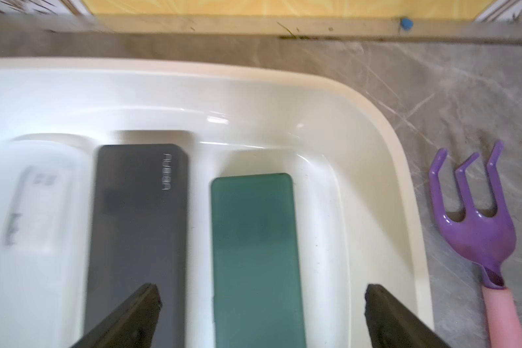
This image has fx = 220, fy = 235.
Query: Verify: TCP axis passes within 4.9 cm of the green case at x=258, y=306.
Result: No
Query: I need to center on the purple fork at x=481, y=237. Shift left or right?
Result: From what I can see, right.
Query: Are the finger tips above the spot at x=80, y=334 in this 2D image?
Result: Yes.
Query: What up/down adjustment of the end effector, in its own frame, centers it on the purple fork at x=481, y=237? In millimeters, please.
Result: Go 54 mm down.
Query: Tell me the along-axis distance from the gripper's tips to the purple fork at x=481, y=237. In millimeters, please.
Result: 93 mm ahead.
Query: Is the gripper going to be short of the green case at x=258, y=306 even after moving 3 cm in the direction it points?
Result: Yes
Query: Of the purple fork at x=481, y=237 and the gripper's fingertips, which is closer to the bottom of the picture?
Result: The gripper's fingertips are closer to the bottom edge than the purple fork at x=481, y=237.
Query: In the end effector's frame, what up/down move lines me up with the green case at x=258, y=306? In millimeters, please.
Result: Go 75 mm down.
